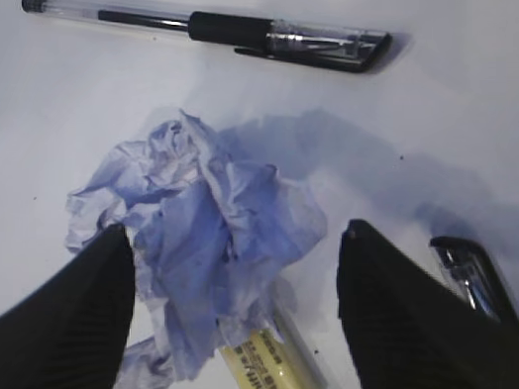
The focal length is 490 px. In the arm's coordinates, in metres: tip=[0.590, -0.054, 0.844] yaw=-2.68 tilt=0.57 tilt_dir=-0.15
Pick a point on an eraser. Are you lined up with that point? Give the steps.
Eraser: pixel (264, 360)
Going straight down, the gripper lands at: (245, 227)
Gap right in the image ≈ -0.005 m, ignoring height (the point only appears right of the landing spot because of the viewpoint)
Gap up in the image ≈ -0.053 m
Image right, in the arm's axes = (cos(yaw), sin(yaw)) = (cos(-2.68), sin(-2.68)) = (-0.895, -0.445)
Image up, in the arm's axes = (-sin(yaw), cos(yaw)) = (0.445, -0.895)
Move = gap right × image right + gap up × image up = -0.005 × (-0.895, -0.445) + (-0.053) × (0.445, -0.895) = (-0.019, 0.050) m
Goal = tip + move = (0.590, -0.054) + (-0.019, 0.050) = (0.571, -0.004) m
Distance to move = √((-0.019)² + 0.050²) = 0.053 m
Lined up (within 0.02 m)? 0.053 ≥ 0.02, so no
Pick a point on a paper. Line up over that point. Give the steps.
Paper: pixel (205, 221)
Going straight down, the gripper lands at: (245, 227)
Gap right in the image ≈ -0.011 m
Gap up in the image ≈ 0.001 m
Image right, in the arm's axes = (cos(yaw), sin(yaw)) = (cos(-2.68), sin(-2.68)) = (-0.895, -0.445)
Image up, in the arm's axes = (-sin(yaw), cos(yaw)) = (0.445, -0.895)
Move = gap right × image right + gap up × image up = -0.011 × (-0.895, -0.445) + 0.001 × (0.445, -0.895) = (0.010, 0.004) m
Goal = tip + move = (0.590, -0.054) + (0.010, 0.004) = (0.600, -0.050) m
Distance to move = √(0.010² + 0.004²) = 0.011 m
Lined up to begin with (within 0.02 m)? 0.011 < 0.02, so yes
